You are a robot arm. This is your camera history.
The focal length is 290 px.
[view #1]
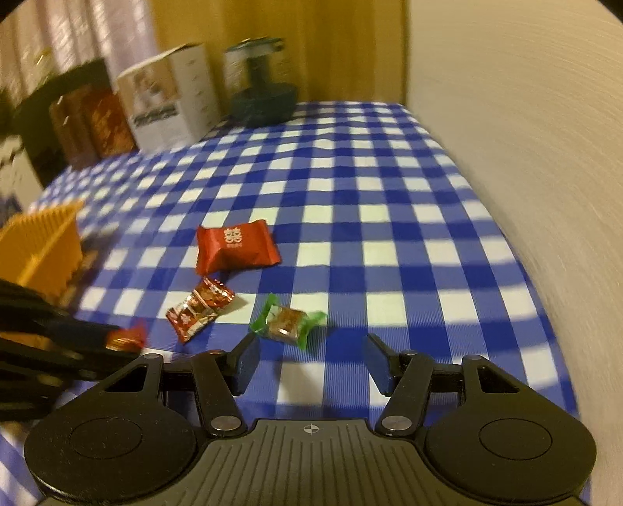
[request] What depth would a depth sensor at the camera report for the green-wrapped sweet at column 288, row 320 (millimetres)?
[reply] Measured from the camera, the green-wrapped sweet at column 288, row 320 is 183mm away.
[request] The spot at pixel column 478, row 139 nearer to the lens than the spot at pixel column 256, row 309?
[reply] No
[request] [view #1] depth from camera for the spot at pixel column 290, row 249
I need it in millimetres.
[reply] The distance from the camera to the spot at pixel column 290, row 249 is 248mm.
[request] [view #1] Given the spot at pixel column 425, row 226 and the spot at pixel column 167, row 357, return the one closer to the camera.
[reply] In the comparison between the spot at pixel column 425, row 226 and the spot at pixel column 167, row 357, the closer to the camera is the spot at pixel column 167, row 357.
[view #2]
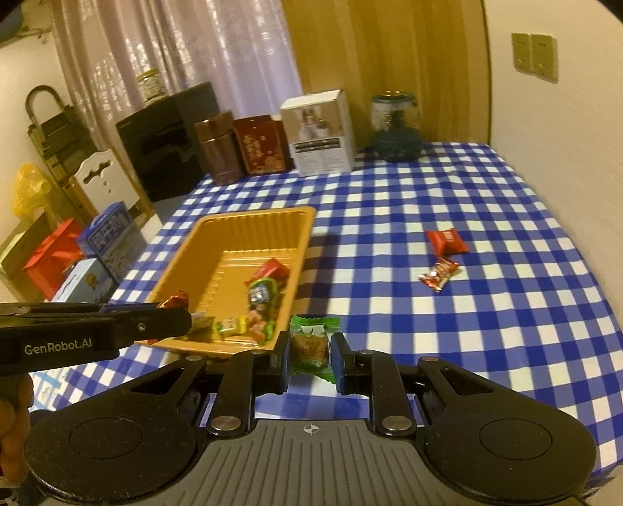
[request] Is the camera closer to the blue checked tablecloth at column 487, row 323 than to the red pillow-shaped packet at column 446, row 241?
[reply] Yes
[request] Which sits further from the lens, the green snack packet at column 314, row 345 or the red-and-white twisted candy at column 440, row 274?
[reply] Measured from the camera, the farther of the red-and-white twisted candy at column 440, row 274 and the green snack packet at column 314, row 345 is the red-and-white twisted candy.
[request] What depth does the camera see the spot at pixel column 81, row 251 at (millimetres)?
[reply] The spot at pixel column 81, row 251 has a depth from the camera of 856mm.
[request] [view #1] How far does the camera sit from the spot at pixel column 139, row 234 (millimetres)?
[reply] From the lens, the spot at pixel column 139, row 234 is about 292mm away.
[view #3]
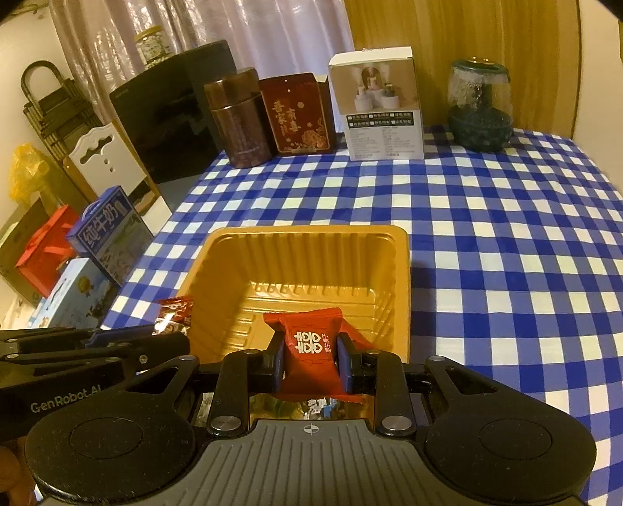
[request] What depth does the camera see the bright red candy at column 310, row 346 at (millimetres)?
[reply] The distance from the camera to the bright red candy at column 310, row 346 is 127mm.
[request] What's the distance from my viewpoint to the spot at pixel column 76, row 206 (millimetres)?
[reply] Judging by eye, the spot at pixel column 76, row 206 is 1377mm from the camera.
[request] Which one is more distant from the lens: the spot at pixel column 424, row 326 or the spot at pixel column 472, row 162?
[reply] Between the spot at pixel column 424, row 326 and the spot at pixel column 472, row 162, the object deeper in the scene is the spot at pixel column 472, row 162.
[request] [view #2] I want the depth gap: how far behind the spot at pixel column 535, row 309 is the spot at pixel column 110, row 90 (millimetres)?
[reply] Taking the spot at pixel column 535, row 309 as the reference, the spot at pixel column 110, row 90 is farther away by 1024mm.
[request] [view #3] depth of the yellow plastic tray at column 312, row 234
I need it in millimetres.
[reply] Along the camera's viewing axis, the yellow plastic tray at column 312, row 234 is 287mm out.
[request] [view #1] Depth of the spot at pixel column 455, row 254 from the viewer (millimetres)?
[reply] Looking through the camera, the spot at pixel column 455, row 254 is about 225mm away.
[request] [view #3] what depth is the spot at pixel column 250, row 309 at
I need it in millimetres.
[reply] In camera coordinates, the spot at pixel column 250, row 309 has a depth of 318mm.
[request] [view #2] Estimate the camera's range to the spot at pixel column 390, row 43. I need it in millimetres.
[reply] The spot at pixel column 390, row 43 is at a depth of 526mm.
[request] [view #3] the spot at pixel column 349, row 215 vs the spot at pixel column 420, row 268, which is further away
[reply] Out of the spot at pixel column 349, row 215 and the spot at pixel column 420, row 268, the one further from the camera is the spot at pixel column 349, row 215.
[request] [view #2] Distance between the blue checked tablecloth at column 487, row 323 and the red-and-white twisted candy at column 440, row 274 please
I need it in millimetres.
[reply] The distance of the blue checked tablecloth at column 487, row 323 from the red-and-white twisted candy at column 440, row 274 is about 92mm.
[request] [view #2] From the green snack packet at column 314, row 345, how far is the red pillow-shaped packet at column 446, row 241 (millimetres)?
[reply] Measured point to point, the green snack packet at column 314, row 345 and the red pillow-shaped packet at column 446, row 241 are 319mm apart.
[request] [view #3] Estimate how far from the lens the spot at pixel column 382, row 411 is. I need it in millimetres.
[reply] Judging by eye, the spot at pixel column 382, row 411 is 62mm from the camera.
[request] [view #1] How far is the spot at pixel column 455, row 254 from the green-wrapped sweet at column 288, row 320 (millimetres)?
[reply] The spot at pixel column 455, row 254 and the green-wrapped sweet at column 288, row 320 are 150mm apart.
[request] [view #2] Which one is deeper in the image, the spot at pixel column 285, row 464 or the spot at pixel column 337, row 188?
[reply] Checking the spot at pixel column 337, row 188 against the spot at pixel column 285, row 464, the farther from the camera turns out to be the spot at pixel column 337, row 188.
